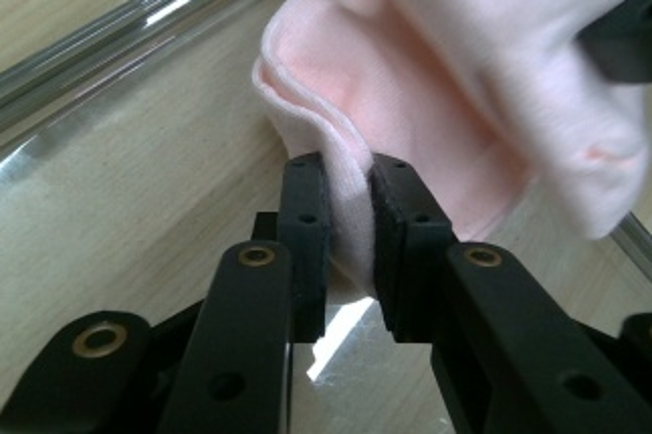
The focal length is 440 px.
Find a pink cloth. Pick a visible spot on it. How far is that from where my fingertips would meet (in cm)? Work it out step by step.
Where the fingertips would meet: at (354, 199), depth ~ 11.2 cm
Pink cloth: at (422, 67), depth ~ 10.3 cm
Ahead = object depth - fingertip depth = 10.3 - 11.2 = -0.9 cm
Right of the fingertips ~ 1.5 cm
Down from the fingertips ~ -3.1 cm
Total distance = sqrt(ahead**2 + right**2 + down**2) = sqrt((-0.9)**2 + 1.5**2 + (-3.1)**2) = 3.6 cm
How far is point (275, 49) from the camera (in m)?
0.09
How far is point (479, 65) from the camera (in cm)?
7.7
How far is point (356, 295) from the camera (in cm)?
11.8
